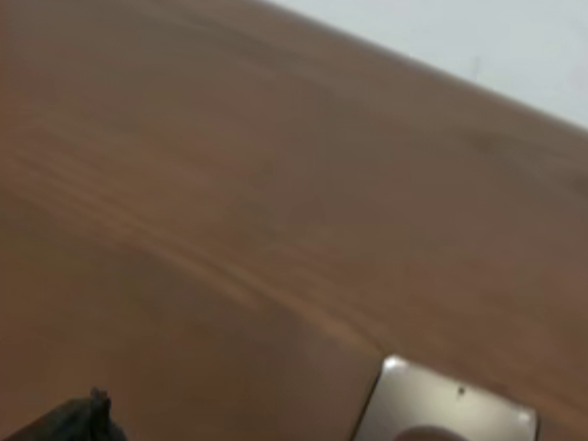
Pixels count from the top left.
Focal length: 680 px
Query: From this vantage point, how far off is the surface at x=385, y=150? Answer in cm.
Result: 46.7
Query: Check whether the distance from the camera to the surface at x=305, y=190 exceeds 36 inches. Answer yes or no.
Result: no
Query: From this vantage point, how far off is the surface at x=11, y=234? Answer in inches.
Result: 13.4
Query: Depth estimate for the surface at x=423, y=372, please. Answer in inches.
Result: 12.4
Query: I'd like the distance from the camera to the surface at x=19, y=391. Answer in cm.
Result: 27.9
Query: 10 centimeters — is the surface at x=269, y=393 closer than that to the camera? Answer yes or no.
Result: no
